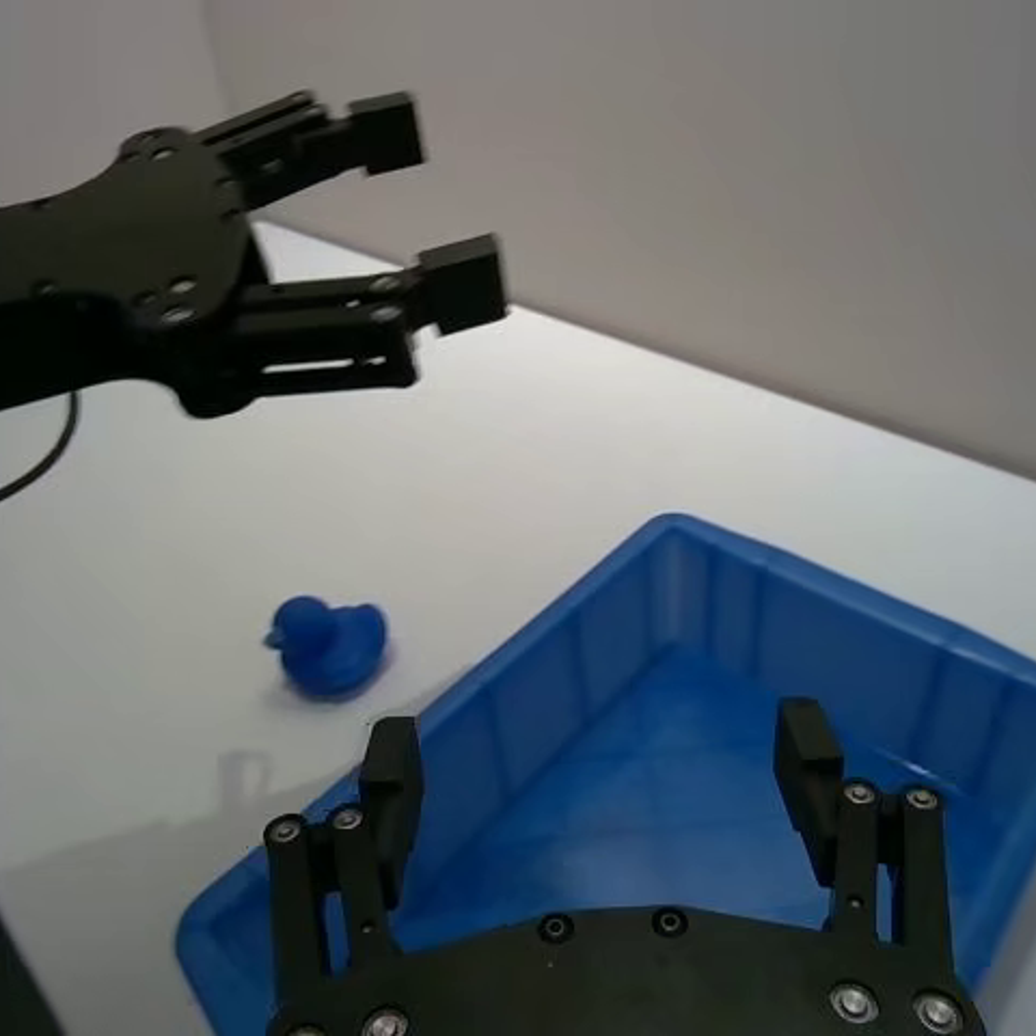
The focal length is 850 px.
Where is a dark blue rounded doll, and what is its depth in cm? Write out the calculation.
Pixel: (329, 646)
Edges: (265, 642), (385, 658)
Span in pixels = √((385 − 265)² + (658 − 642)²) = 121 px
Physical span ≈ 5.3 cm
Distance from the camera = focal length × physical span / span in pixels = 850 × 5.3 / 121 = 37.2 cm
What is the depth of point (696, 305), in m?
0.603
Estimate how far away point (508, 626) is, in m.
0.424
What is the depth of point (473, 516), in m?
0.496
